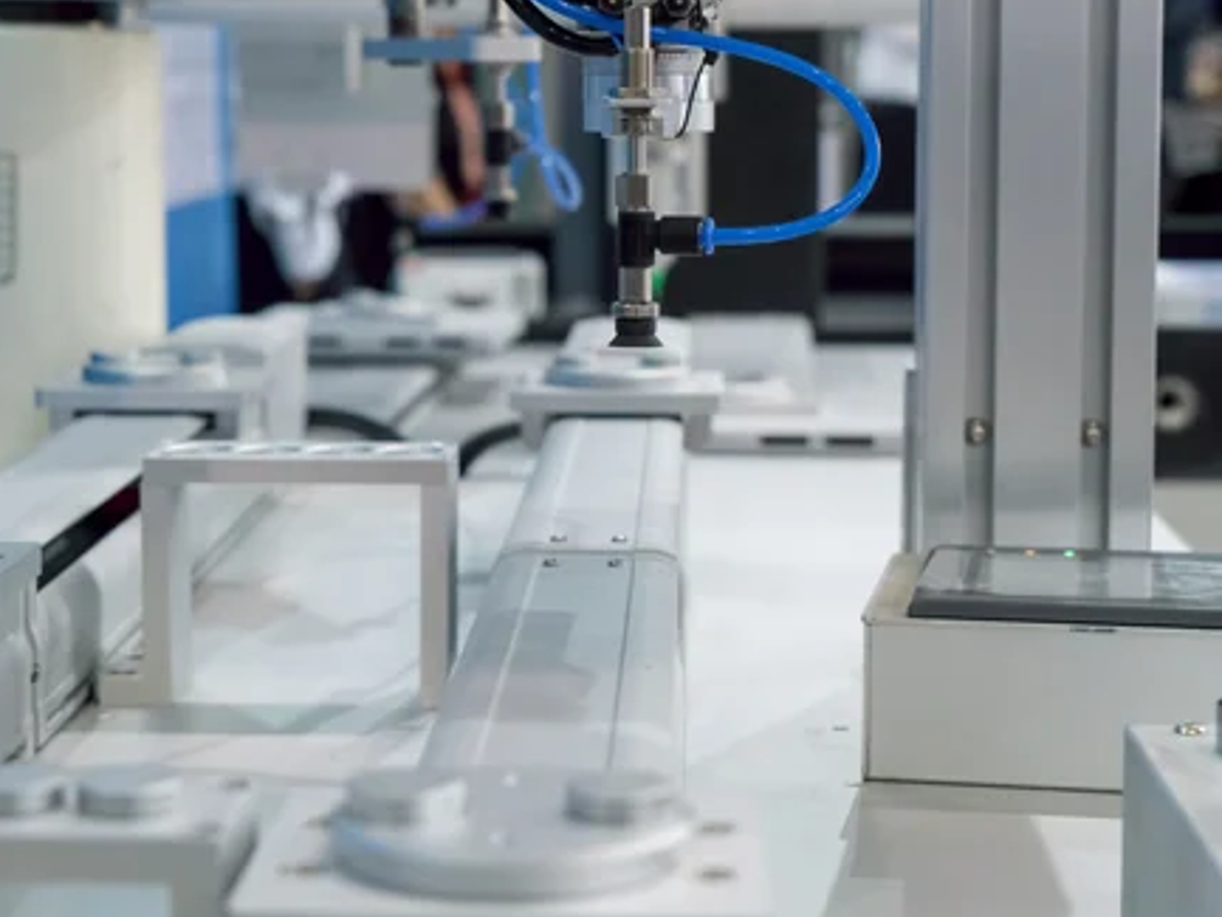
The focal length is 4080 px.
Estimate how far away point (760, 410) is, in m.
2.537
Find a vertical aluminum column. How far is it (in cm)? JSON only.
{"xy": [1037, 136], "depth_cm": 177.8}
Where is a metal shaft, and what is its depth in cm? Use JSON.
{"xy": [636, 184], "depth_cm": 155.4}
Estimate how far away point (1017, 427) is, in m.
1.790
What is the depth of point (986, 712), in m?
1.650
